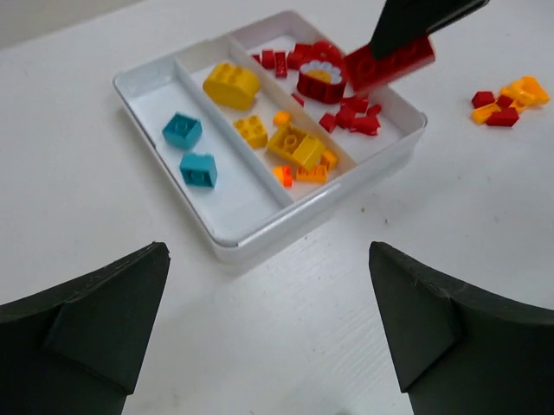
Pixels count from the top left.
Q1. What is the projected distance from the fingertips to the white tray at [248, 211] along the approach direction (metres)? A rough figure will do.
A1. 0.14 meters

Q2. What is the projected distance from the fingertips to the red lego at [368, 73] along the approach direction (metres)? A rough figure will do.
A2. 0.18 meters

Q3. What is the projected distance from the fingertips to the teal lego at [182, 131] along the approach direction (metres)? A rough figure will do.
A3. 0.22 meters

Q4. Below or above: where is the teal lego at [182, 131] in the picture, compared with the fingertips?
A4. above

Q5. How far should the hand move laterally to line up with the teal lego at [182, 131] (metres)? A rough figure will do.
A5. 0.10 meters to the left

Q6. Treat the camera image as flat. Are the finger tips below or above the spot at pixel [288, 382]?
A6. above

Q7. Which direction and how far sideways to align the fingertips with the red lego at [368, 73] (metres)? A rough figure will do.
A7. 0.08 meters to the right

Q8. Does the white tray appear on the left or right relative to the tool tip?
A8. left

